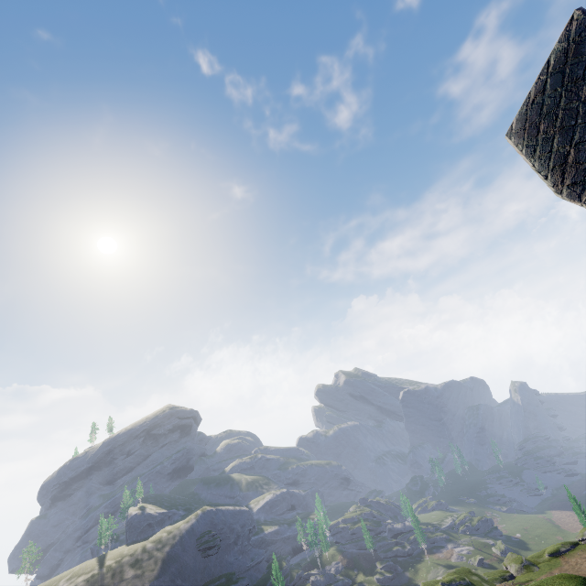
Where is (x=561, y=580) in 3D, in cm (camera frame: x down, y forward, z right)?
(2417, 2459, 2256)

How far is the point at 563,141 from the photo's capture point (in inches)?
136

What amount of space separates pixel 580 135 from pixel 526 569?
71451 millimetres

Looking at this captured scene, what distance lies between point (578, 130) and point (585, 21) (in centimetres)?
114

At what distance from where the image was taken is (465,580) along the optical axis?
44375 mm

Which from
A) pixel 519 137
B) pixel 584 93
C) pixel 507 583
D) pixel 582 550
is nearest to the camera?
pixel 584 93

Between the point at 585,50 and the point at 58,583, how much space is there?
410 ft

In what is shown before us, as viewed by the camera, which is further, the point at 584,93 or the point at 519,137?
the point at 519,137

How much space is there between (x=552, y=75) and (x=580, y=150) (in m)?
1.01

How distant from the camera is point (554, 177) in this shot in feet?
11.6

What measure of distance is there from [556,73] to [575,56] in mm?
192

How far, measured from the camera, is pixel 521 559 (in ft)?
157

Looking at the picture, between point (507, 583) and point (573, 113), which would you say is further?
point (507, 583)

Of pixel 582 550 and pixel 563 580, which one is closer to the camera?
pixel 563 580

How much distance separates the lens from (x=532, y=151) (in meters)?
3.73

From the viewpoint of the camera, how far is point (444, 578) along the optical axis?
45844 millimetres

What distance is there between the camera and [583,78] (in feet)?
10.7

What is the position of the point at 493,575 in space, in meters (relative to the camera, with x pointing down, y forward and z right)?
(45.31, 47.00, 32.09)

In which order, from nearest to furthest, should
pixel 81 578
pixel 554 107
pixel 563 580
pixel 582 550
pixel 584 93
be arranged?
pixel 584 93
pixel 554 107
pixel 563 580
pixel 582 550
pixel 81 578

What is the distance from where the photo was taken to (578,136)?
131 inches

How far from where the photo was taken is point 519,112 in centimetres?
383

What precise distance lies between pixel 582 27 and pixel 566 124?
100cm

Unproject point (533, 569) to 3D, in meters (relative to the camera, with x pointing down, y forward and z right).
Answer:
(43.60, 46.12, 37.84)
